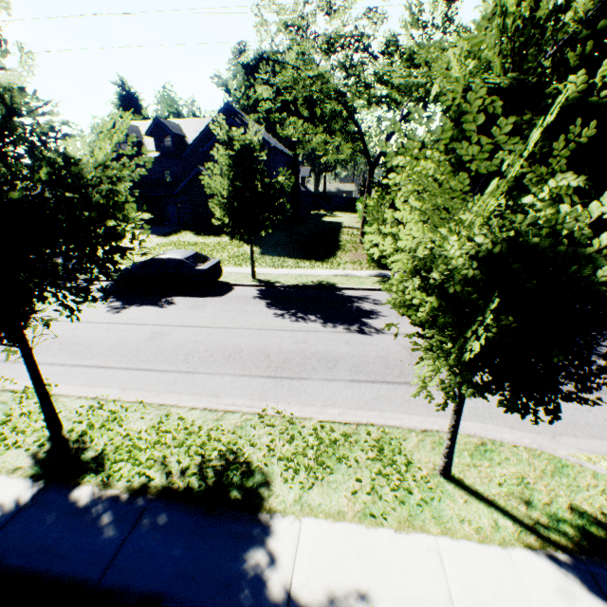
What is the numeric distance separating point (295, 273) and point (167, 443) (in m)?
12.2

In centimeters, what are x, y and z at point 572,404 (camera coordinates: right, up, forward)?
(571, -215, 645)

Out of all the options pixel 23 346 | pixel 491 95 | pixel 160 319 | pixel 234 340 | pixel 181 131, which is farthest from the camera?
pixel 181 131

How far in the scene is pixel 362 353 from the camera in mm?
8617

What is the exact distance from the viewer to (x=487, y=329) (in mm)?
2865

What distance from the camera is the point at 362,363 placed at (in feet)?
26.6

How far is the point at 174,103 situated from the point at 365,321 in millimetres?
93557

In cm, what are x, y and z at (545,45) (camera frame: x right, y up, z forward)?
(248, 264, 311)

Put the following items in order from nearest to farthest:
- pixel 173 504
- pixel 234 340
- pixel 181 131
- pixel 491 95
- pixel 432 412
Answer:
pixel 491 95
pixel 173 504
pixel 432 412
pixel 234 340
pixel 181 131

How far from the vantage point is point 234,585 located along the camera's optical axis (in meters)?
3.48

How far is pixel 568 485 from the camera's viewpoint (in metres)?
4.60

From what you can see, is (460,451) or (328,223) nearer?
(460,451)

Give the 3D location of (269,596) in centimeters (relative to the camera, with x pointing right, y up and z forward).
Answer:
(-38, -326, 338)

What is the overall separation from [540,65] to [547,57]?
8cm

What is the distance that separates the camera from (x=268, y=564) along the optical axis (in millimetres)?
3668

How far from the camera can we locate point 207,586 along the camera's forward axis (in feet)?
11.4

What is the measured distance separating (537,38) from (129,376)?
9162 millimetres

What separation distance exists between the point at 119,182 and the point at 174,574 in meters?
5.49

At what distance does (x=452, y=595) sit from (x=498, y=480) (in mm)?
1956

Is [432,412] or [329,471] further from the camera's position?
[432,412]

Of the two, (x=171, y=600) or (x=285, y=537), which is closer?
(x=171, y=600)

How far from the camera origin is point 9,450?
534 centimetres

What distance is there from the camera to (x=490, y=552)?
377 cm
